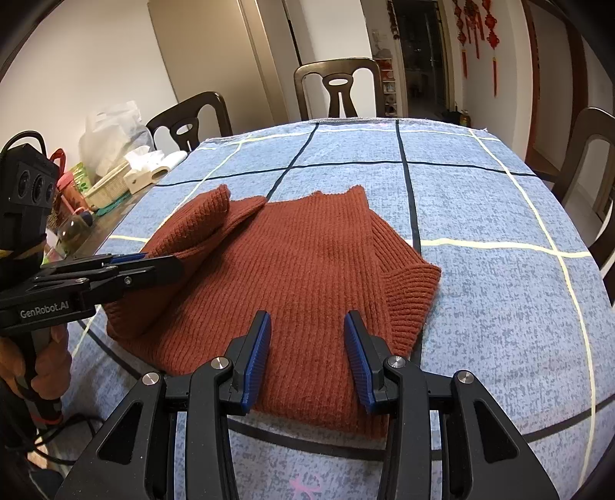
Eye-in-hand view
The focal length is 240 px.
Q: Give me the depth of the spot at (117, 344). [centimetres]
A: Maybe 16.3 cm.
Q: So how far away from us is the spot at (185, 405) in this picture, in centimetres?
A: Roughly 6.3 cm from the viewpoint.
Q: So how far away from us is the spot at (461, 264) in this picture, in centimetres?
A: Approximately 15.2 cm.
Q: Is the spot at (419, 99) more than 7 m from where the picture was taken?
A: no
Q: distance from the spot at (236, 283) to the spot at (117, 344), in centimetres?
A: It's about 14.7 cm.
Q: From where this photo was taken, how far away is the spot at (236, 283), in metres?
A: Roughly 0.166 m from the viewpoint.
